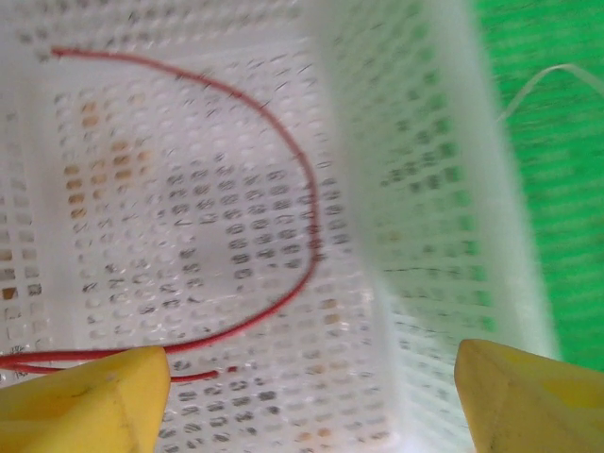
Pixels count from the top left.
Question: Measure how far pixel [101, 157] and pixel [565, 226] are from each other. I need it in centimeters.
Answer: 30.4 cm

Question: Going by depth from the camera, is pixel [421, 196] the nearer one relative to pixel [565, 226]?
Answer: yes

Question: What depth would a depth sensor at the camera report for pixel [267, 79]? I need it in centimeters.
Answer: 23.8 cm

